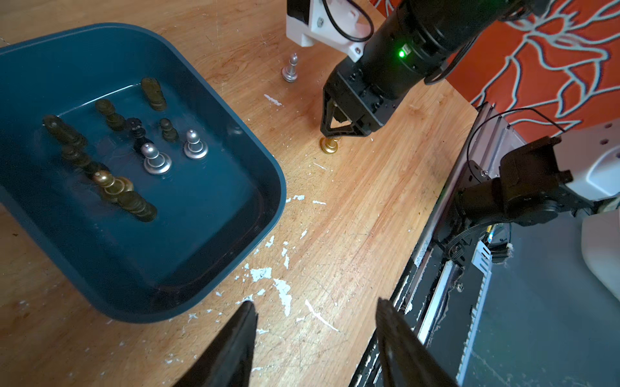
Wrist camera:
Using the gripper's own axes, the move from the fingertips to the small gold pawn at pixel (115,186) is 7 in left, 0 in up and 5 in forward.
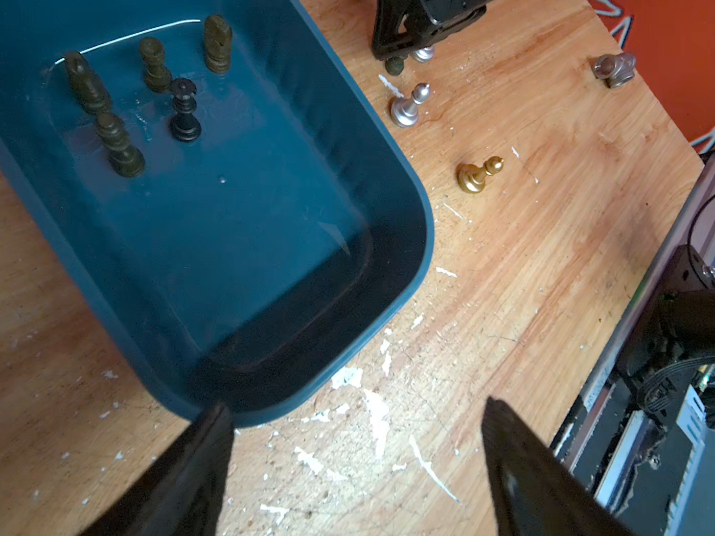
Using the gripper's own axes, the move from the fingertips to the dark pawn at pixel (128,162) is 5 in left, 1 in up and 5 in forward.
